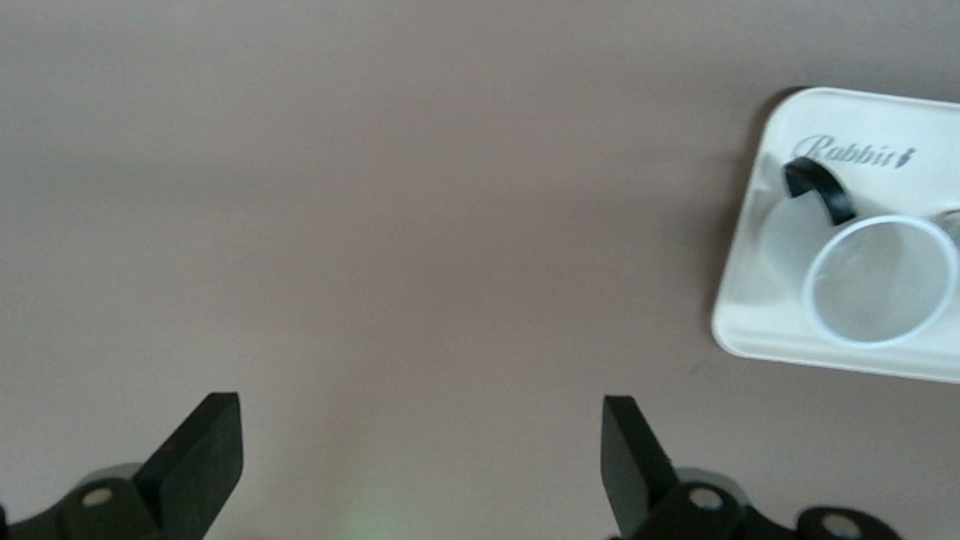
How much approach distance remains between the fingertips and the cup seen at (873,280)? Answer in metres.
Around 0.288 m.

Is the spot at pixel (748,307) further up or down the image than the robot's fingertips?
Up.

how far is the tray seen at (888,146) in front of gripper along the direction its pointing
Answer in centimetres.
Around 29.2 cm.

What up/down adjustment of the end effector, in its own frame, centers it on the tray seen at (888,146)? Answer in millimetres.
Up 74 mm.

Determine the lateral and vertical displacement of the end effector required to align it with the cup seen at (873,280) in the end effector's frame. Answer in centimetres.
Right 31.9 cm, then down 2.6 cm.

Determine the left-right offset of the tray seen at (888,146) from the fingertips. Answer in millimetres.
Right 326 mm.

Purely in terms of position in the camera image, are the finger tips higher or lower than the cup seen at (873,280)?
Lower.

